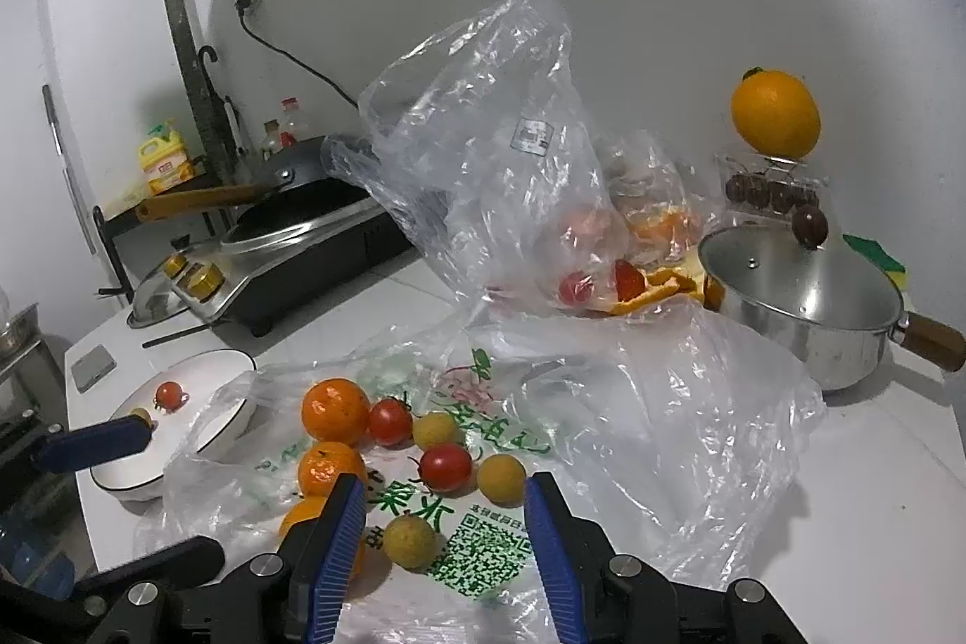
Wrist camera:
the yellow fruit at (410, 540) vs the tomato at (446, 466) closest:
yellow fruit
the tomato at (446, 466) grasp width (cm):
2.9
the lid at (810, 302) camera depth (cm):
20.8
